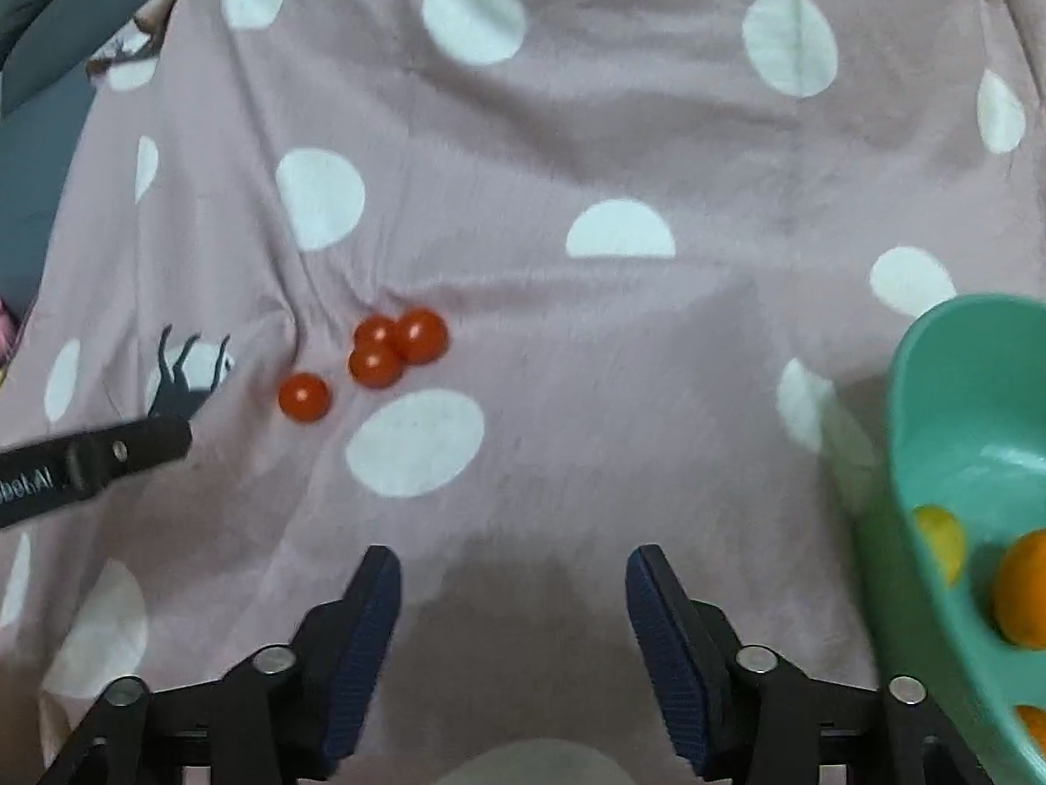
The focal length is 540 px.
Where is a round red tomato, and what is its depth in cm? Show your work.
Position in the image: (422, 326)
Endpoints: (422, 308), (424, 363)
Size in pixels = sqrt((424 - 422)**2 + (363 - 308)**2) = 55 px
Real size ~ 3.1 cm
Distance from the camera = focal length * real size / size in pixels = 540 * 3.1 / 55 = 30.4 cm
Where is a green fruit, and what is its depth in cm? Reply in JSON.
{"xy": [944, 534], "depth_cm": 13.3}
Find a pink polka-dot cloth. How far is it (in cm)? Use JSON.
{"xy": [688, 114], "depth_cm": 27.9}
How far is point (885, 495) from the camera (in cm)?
11.1
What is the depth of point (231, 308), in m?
0.308
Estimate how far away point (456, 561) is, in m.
0.204
